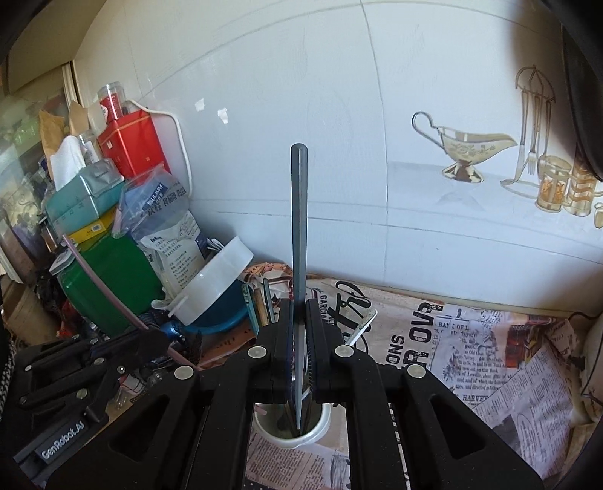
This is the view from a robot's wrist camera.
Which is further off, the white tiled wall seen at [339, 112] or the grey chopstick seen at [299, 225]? The white tiled wall is further away.
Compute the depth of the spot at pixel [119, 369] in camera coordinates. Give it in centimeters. Approximately 8.5 centimeters.
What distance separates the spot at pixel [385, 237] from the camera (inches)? About 12.6 inches.
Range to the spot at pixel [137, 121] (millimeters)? Around 329 millimeters.
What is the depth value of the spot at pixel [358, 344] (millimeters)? I'd say 354 millimeters.
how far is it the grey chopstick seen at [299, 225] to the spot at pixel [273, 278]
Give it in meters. 0.346 meters
